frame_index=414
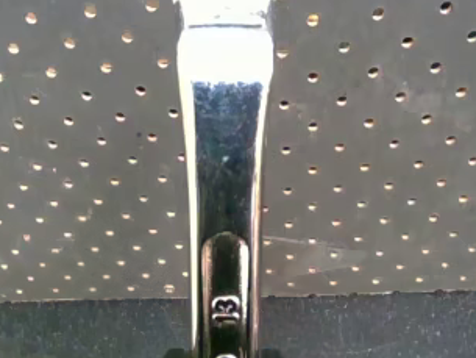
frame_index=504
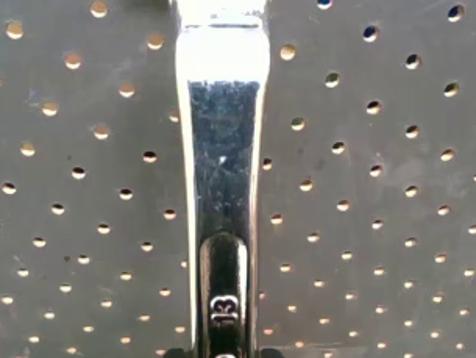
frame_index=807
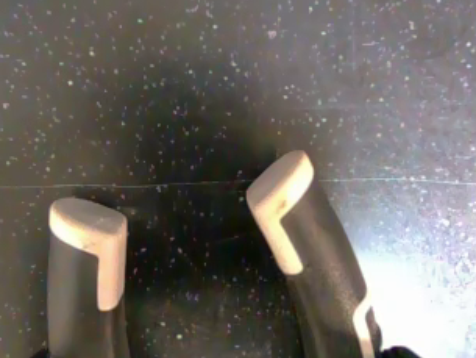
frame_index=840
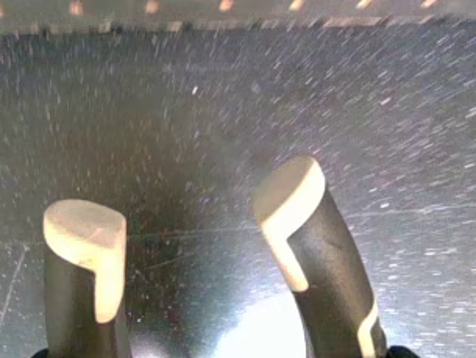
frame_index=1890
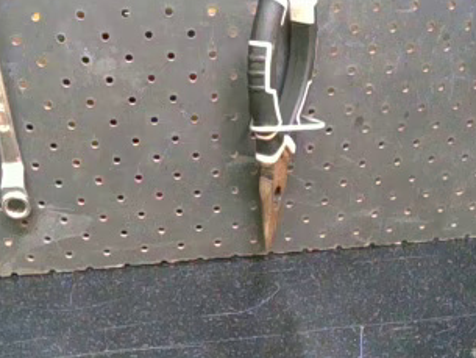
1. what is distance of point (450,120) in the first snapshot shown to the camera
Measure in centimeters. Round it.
Approximately 24 centimeters.
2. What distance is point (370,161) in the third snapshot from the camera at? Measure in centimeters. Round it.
It's 10 centimeters away.
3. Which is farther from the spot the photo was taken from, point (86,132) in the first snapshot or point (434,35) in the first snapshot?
Point (86,132) in the first snapshot, I'd say.
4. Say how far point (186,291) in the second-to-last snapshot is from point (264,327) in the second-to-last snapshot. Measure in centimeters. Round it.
They're about 3 centimeters apart.
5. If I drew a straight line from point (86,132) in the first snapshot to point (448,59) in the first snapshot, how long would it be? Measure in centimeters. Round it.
They're about 17 centimeters apart.
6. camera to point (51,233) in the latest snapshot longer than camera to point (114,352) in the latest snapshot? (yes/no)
yes
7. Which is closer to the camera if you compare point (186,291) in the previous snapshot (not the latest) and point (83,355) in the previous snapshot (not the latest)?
Point (83,355) in the previous snapshot (not the latest), it seems.
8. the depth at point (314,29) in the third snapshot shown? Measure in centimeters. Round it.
The depth is 9 centimeters.
